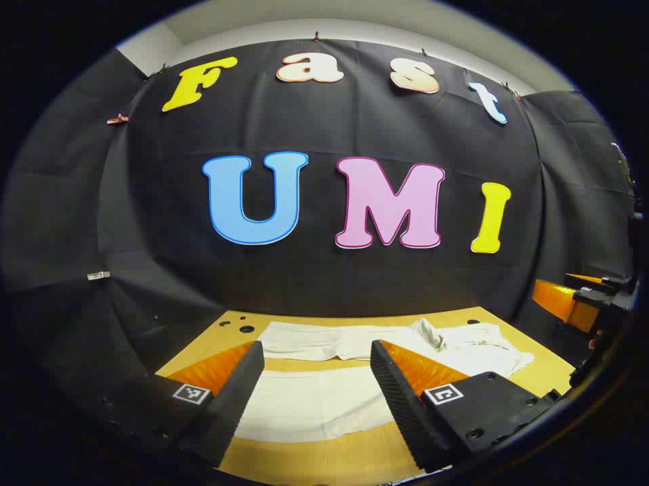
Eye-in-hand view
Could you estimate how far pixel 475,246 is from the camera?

60.5 cm

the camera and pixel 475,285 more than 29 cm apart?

yes

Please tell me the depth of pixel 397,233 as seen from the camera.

61.2 cm

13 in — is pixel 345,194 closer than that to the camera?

no

